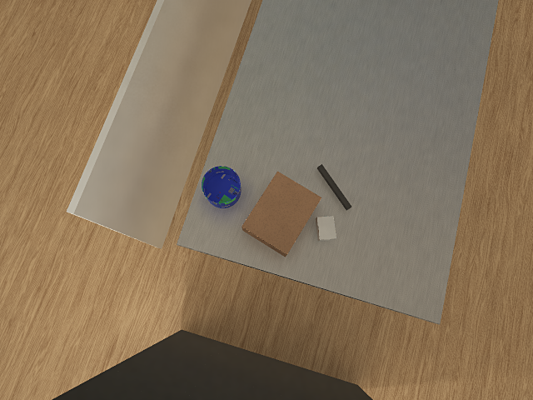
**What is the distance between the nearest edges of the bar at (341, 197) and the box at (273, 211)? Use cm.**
6.3

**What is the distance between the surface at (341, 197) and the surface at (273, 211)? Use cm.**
22.9

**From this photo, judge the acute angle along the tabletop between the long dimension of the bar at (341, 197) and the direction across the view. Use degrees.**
57

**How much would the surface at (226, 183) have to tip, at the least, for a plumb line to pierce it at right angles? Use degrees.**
0

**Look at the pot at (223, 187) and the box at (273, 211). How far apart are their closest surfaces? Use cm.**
6.2

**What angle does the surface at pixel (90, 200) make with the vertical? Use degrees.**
0

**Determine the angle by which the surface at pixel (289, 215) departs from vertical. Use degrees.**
90

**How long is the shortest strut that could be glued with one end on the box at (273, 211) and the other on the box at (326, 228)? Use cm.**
1.9

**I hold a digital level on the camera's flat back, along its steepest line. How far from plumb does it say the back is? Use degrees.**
77

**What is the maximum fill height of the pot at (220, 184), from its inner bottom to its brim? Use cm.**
7.5

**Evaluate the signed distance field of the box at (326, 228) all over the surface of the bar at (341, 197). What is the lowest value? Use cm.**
5.3

